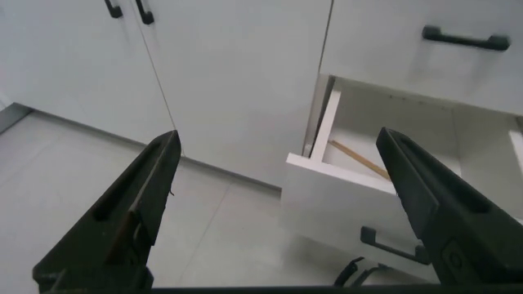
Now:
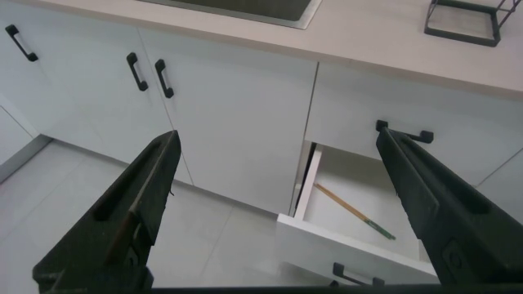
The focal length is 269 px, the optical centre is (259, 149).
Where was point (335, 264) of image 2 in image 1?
[363, 228]
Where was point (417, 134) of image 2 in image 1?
[485, 39]
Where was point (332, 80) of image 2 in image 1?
out of view
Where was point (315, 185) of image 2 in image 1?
[330, 142]
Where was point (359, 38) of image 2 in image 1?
out of view
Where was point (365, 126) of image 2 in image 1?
[407, 37]
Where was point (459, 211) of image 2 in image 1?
on the gripper
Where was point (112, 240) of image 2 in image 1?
on the gripper
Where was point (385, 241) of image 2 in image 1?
hidden
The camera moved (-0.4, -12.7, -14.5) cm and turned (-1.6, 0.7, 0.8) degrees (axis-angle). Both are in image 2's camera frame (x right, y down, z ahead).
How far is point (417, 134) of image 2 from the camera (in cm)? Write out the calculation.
Match in image 1: (485, 39)
Lens distortion: small
With the camera's turn undone = (485, 39) rotated by (1.6, -0.7, -0.8) degrees = (481, 28)
Disparity in y = 28 − 134 = -106 px
Pixels from centre = 28 − 149 = -121 px
Depth = (focal length × move down − pixels from centre × move ahead) / disparity = (269 × (-12.7) − (-121) × (-14.5)) / (-106) = (-3416.3 − 1754.5) / (-106) = -5170.8 / (-106) = 48.8 cm
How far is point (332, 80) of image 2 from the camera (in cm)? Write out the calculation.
Match in image 1: out of view, so can't triangulate
Depth ≈ 46.3 cm
